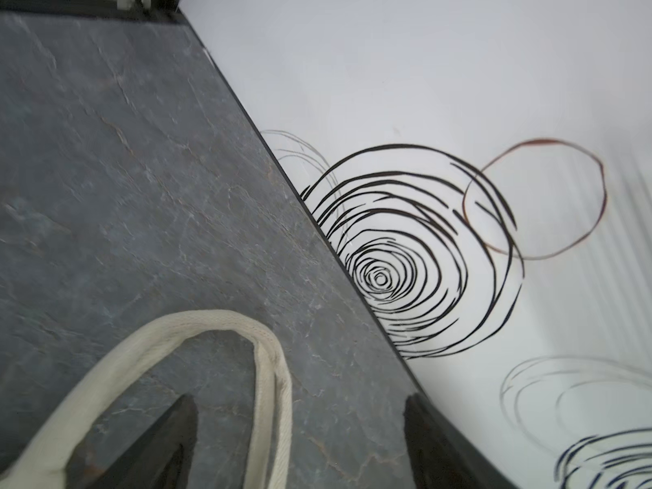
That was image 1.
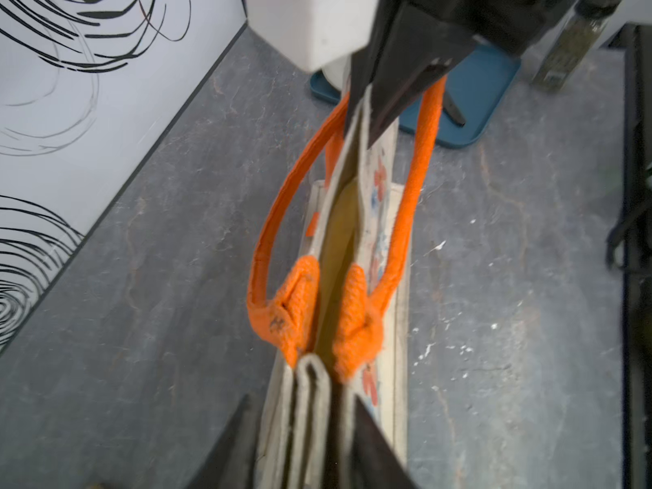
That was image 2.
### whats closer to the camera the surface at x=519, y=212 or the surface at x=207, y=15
That would be the surface at x=519, y=212.

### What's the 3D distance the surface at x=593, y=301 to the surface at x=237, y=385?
approx 412 mm

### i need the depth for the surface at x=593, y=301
I'd estimate 327 mm.

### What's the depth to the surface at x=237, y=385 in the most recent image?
Its depth is about 313 mm.

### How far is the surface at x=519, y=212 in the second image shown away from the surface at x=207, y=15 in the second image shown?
It comes to 685 mm.

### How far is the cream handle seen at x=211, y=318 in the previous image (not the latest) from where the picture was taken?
The camera is 201 mm from the cream handle seen at x=211, y=318 in the previous image (not the latest).

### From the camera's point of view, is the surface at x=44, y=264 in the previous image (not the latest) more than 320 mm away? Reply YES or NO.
NO

